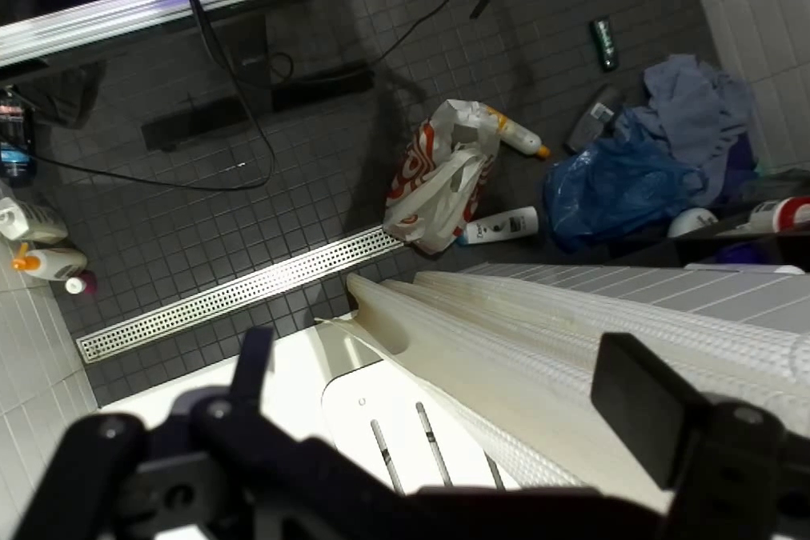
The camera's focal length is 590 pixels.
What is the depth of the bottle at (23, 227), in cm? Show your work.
Real size ≈ 8.6 cm
Edges: (20, 241), (30, 204)
Size in the image = sqrt((30 - 20)^2 + (241 - 204)^2) = 38 px
Depth = focal length * real size / size in the image = 590 * 8.6 / 38 = 133.5 cm
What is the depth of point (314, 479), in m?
0.087
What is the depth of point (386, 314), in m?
1.101
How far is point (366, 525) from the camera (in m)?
0.078
